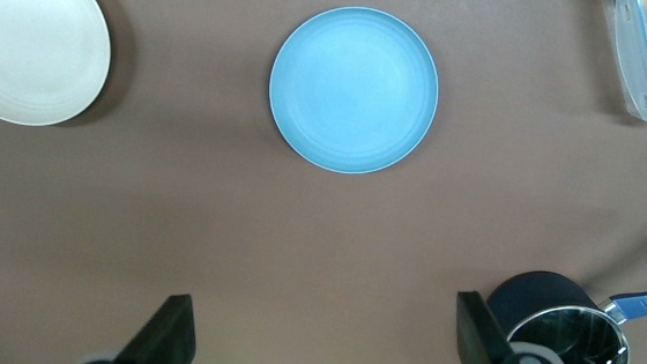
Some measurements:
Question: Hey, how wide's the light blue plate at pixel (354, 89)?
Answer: In reality, the light blue plate at pixel (354, 89) is 20.5 centimetres wide.

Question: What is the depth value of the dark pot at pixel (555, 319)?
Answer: Looking through the camera, the dark pot at pixel (555, 319) is about 59.4 centimetres away.

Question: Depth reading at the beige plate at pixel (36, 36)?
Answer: The range from the camera to the beige plate at pixel (36, 36) is 50.6 centimetres.

